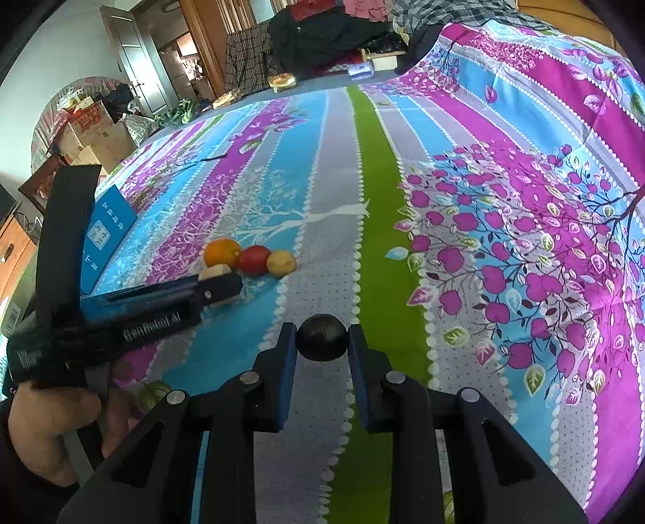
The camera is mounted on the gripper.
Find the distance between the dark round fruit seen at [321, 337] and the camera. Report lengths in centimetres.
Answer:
Around 11.0 cm
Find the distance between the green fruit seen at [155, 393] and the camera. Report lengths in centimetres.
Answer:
Around 13.2 cm
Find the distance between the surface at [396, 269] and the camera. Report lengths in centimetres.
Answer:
Around 17.7 cm
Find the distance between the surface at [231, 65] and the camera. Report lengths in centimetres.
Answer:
Around 123.8 cm
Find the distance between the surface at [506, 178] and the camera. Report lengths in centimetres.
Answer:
Around 21.3 cm
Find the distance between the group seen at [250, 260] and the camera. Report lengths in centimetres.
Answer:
Around 19.9 cm
